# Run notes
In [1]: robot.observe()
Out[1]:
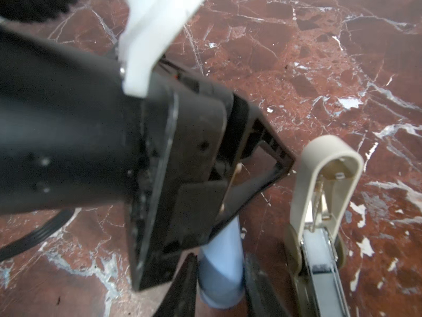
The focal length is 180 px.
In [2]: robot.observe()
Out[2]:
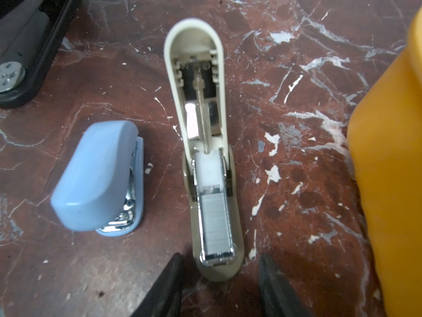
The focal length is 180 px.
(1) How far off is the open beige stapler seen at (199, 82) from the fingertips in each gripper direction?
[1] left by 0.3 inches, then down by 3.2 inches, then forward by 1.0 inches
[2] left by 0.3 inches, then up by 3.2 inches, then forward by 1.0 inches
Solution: [2] left by 0.3 inches, then up by 3.2 inches, then forward by 1.0 inches
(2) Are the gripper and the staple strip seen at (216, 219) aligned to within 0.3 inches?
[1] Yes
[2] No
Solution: [2] No
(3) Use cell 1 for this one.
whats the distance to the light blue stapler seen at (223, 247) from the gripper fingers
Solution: 0.3 inches
